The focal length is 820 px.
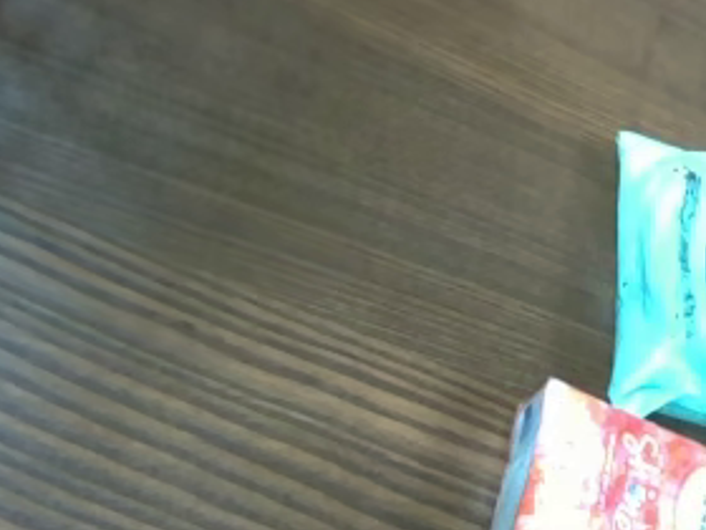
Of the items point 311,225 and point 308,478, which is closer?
point 308,478

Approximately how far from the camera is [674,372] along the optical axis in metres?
0.255

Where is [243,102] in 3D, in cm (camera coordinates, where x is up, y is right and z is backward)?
(5.5, -3.6, -29.9)

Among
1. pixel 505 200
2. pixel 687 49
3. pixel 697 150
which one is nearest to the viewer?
pixel 505 200

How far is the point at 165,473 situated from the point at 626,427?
13.4 centimetres

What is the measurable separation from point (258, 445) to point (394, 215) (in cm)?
9.5

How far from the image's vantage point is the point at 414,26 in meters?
0.337

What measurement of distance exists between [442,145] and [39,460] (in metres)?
0.172

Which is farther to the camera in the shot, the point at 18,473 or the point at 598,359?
the point at 598,359

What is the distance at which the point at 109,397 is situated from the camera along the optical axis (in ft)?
0.784

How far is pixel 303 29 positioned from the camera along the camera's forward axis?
12.69 inches

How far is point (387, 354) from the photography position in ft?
0.867

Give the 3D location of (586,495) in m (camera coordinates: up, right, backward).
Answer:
(-0.066, 0.067, -0.225)

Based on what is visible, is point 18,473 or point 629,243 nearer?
point 18,473

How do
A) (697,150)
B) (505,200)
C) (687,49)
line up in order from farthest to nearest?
1. (687,49)
2. (697,150)
3. (505,200)

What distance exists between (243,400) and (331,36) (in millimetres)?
149

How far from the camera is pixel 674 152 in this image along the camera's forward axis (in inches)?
12.41

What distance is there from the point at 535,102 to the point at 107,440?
20.7 centimetres

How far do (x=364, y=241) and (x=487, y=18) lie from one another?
0.423 ft

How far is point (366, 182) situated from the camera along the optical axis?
29.5 cm

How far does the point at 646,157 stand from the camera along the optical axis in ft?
1.030

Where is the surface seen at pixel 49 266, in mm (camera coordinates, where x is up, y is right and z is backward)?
(-1, -85, -254)

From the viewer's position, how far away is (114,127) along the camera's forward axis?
0.282 meters
